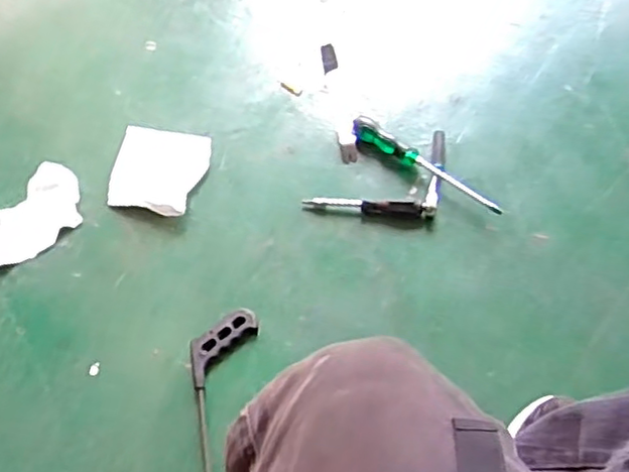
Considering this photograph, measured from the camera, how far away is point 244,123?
3.494 feet

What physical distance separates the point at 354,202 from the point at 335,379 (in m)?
0.51

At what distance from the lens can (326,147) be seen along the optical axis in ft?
3.41

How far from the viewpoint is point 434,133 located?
1.03 meters

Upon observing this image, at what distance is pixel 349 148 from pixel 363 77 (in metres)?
0.14

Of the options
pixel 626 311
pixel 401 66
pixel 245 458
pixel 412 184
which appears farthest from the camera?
pixel 401 66

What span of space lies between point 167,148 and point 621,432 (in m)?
0.73

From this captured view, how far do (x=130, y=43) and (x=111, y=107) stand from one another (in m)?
0.14

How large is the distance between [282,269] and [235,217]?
0.12 metres

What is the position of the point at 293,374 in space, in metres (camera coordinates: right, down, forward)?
(-0.016, 0.110, 0.532)

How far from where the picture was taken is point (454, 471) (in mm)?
458

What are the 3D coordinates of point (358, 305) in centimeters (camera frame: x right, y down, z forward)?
(6.0, 9.5, 92.4)

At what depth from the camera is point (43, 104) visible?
1099mm

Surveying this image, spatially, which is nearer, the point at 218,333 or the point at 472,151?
the point at 218,333

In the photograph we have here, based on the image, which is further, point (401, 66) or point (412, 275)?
point (401, 66)

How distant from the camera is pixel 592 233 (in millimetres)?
952

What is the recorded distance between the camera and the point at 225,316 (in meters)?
0.92

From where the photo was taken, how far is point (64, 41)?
3.821 ft

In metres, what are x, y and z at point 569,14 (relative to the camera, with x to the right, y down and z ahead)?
(0.422, -0.366, 1.112)

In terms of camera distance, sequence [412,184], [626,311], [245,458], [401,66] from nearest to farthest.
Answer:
[245,458] → [626,311] → [412,184] → [401,66]

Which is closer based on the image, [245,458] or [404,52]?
[245,458]

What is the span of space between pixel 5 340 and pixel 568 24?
990mm

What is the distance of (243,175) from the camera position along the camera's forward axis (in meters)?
1.03
